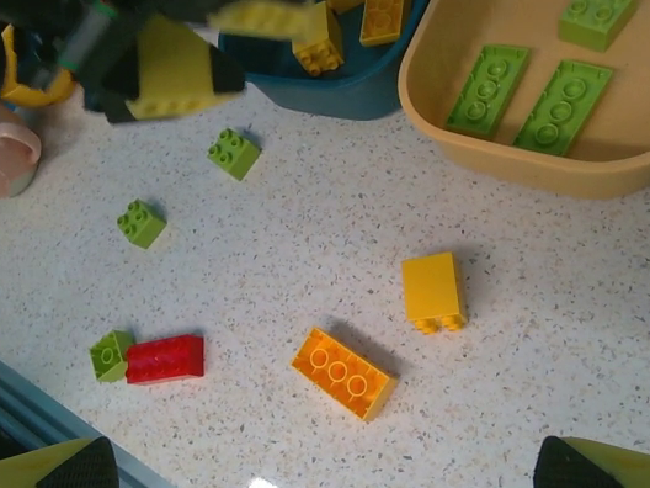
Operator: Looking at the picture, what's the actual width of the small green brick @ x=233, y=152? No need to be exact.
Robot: 4 centimetres
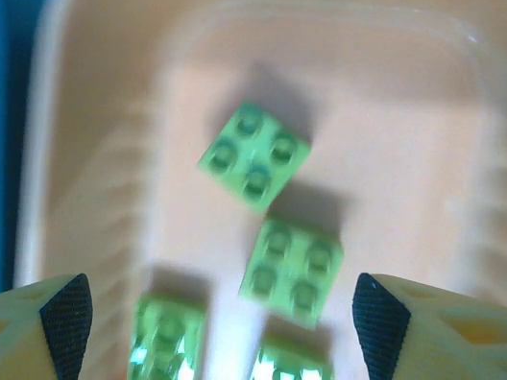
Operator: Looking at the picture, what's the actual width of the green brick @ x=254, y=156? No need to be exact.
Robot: 3 centimetres
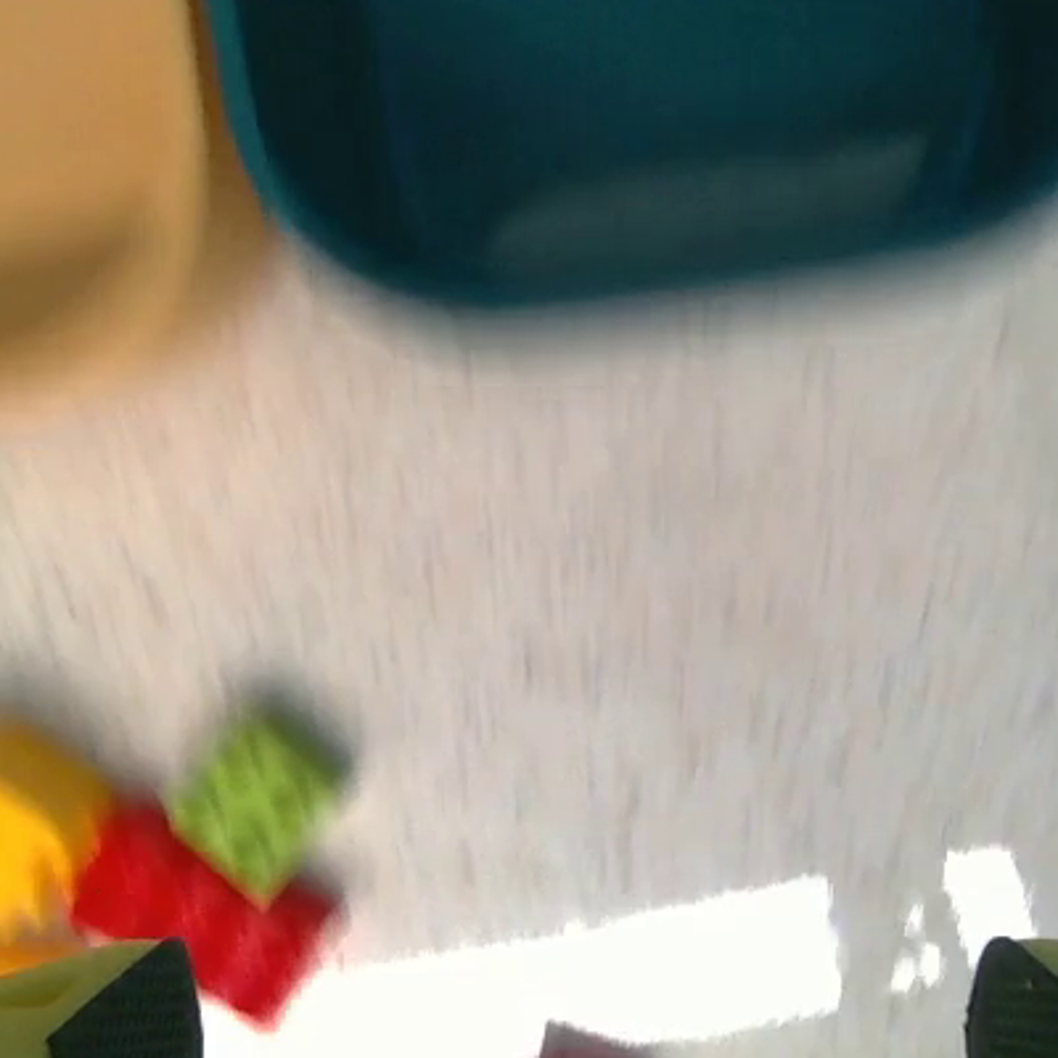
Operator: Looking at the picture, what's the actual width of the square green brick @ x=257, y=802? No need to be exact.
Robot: 4 centimetres
